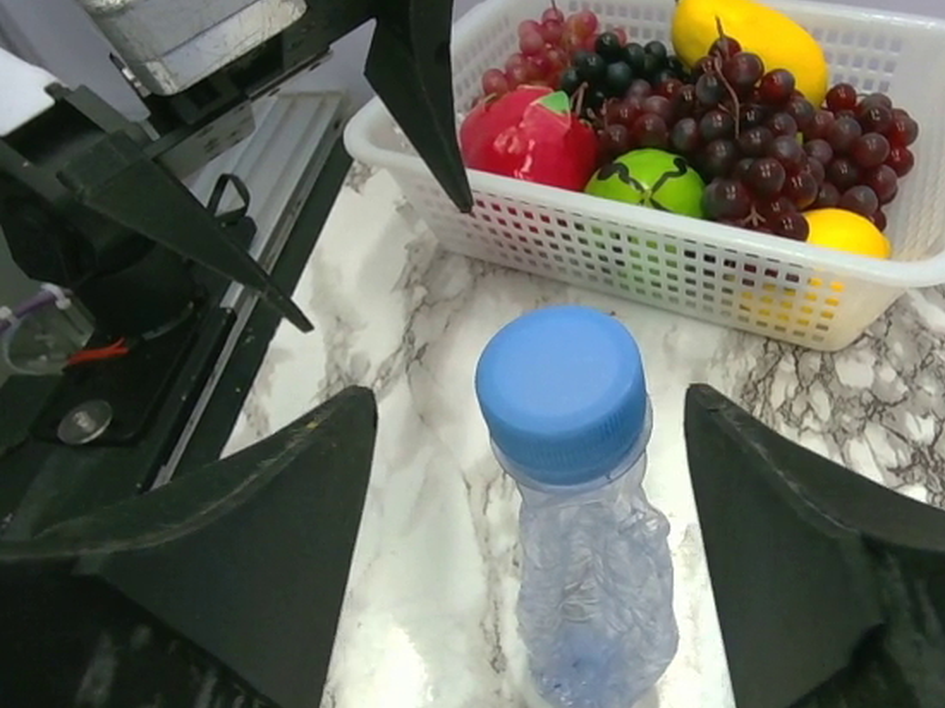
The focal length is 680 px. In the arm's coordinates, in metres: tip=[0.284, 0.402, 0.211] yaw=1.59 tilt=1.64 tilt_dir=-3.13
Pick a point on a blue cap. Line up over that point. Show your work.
Blue cap: at (559, 382)
Going straight down, the gripper lands at: (526, 402)
Offset right in the picture ≈ 0.008 m
Offset up in the picture ≈ -0.011 m (as if seen from straight overhead; perspective puts the point's pixel above the landing spot)
Picture right, in the arm's axes = (cos(yaw), sin(yaw)) = (cos(1.59), sin(1.59)) = (-0.019, 1.000)
Picture up, in the arm's axes = (-sin(yaw), cos(yaw)) = (-1.000, -0.019)
Move = offset right * picture right + offset up * picture up = 0.008 * (-0.019, 1.000) + (-0.011) * (-1.000, -0.019) = (0.011, 0.008) m
New position = tip + move = (0.284, 0.402) + (0.011, 0.008) = (0.295, 0.410) m
Length of the move = sqrt(0.011^2 + 0.008^2) = 0.014 m
Already lined up (within 0.02 m)? 0.014 < 0.02, so yes
